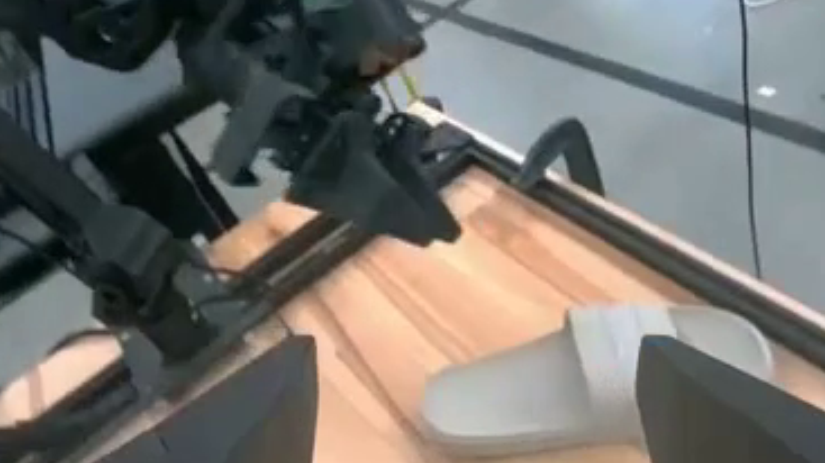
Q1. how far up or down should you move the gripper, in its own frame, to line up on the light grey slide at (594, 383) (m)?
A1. Go 0.221 m down.

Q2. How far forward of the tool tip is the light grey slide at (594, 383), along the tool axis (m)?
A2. About 0.348 m along the axis.

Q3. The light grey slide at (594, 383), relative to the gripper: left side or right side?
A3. Should be right.

